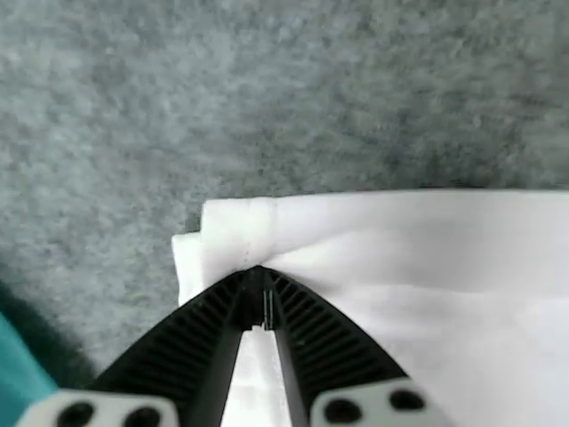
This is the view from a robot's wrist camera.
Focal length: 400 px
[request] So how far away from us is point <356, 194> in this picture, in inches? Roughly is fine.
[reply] Looks like 4 inches.
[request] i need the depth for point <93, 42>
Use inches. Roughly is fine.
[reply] It's about 3 inches away.
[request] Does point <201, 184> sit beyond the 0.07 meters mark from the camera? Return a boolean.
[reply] true
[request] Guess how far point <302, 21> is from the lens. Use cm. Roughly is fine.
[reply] It's roughly 9 centimeters from the lens.
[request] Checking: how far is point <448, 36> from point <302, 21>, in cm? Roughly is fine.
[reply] Straight line: 3 centimeters.
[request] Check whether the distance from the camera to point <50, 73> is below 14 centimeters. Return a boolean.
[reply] true
